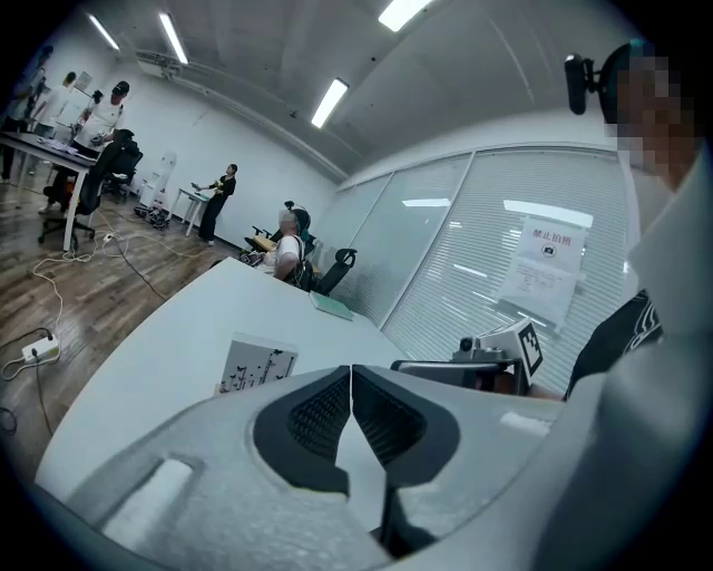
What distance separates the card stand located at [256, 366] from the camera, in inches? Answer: 7.3 inches
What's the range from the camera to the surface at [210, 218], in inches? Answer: 95.2 inches
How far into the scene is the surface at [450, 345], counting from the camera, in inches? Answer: 29.4 inches
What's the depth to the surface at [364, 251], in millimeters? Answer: 1734 millimeters
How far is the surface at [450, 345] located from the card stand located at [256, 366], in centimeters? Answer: 85.0 centimeters
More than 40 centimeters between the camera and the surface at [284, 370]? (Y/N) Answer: N
